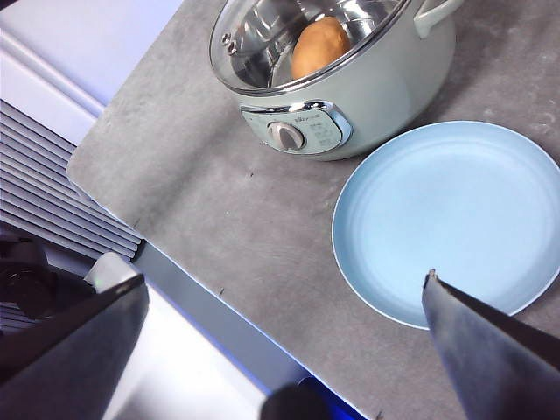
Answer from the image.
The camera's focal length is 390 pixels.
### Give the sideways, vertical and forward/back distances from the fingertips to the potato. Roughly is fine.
4 centimetres right, 9 centimetres up and 32 centimetres forward, relative to the hand.

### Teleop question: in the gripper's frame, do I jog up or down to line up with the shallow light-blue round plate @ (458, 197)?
In the gripper's frame, pointing straight at the shallow light-blue round plate @ (458, 197) requires the gripper to move down.

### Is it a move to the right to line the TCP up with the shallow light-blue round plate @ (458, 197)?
yes

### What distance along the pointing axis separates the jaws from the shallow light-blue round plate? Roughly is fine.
23 centimetres.

